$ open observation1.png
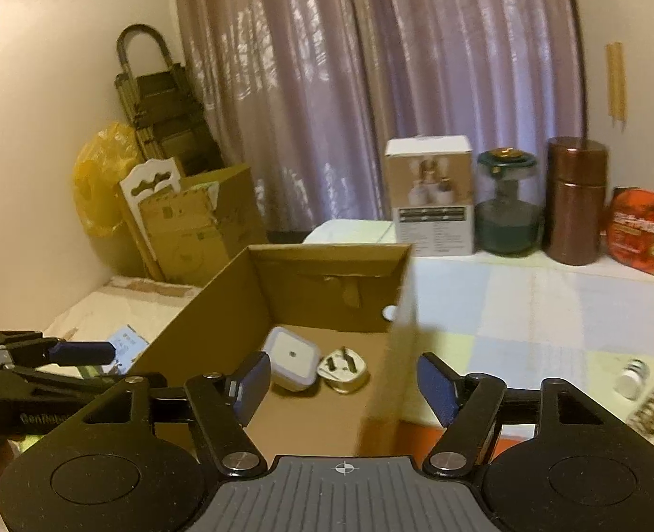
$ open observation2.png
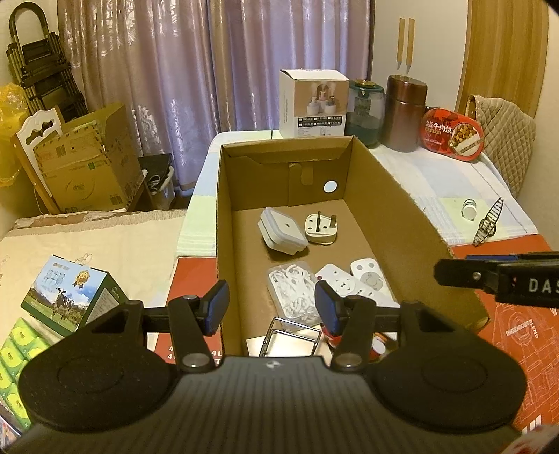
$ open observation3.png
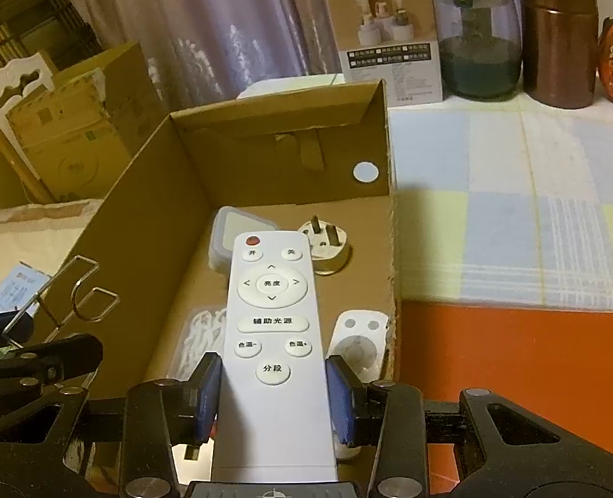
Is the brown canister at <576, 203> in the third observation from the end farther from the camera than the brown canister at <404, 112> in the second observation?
no

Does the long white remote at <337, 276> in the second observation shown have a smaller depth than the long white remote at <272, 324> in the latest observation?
no

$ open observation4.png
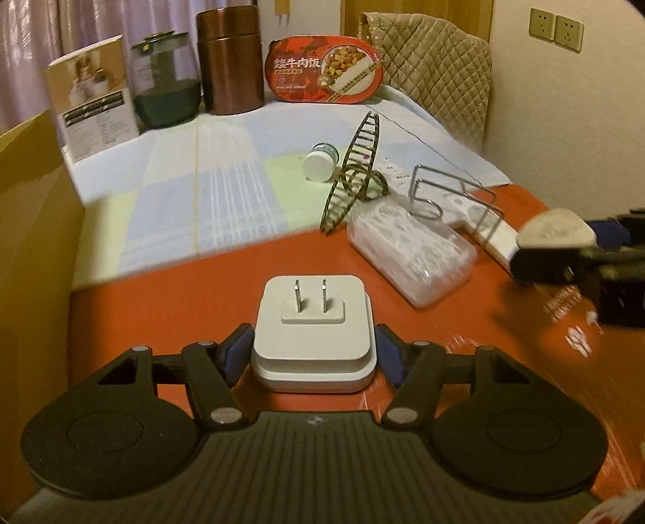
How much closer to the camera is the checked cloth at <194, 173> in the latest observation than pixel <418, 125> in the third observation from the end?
27.0 cm

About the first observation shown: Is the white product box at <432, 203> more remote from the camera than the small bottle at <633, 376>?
yes

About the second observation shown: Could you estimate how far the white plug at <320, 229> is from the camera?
38.7 cm

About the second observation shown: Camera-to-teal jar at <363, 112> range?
55.9 cm

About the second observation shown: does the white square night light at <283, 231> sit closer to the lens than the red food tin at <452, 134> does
yes

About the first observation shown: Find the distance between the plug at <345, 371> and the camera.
37.3 cm

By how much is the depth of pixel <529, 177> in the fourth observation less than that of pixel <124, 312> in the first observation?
48.9 cm

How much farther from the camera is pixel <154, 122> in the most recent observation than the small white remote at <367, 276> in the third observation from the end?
9.4 cm

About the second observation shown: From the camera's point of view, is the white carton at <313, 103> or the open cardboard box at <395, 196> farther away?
the white carton

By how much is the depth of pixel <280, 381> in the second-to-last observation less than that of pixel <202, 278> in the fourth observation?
7.4 cm

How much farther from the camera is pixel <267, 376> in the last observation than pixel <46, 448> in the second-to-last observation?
7.5 cm

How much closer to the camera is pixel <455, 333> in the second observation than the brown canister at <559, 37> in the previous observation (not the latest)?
37.2 cm

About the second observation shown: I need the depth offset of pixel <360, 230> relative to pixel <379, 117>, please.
-16.6 cm

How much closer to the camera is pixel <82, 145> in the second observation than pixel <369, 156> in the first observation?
75.1 cm

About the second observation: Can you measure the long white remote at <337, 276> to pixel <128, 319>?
28.7 cm

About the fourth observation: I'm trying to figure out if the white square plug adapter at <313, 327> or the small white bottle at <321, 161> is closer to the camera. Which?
the white square plug adapter

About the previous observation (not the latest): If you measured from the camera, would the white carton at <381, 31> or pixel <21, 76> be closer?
the white carton at <381, 31>

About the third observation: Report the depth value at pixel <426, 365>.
29.5 cm

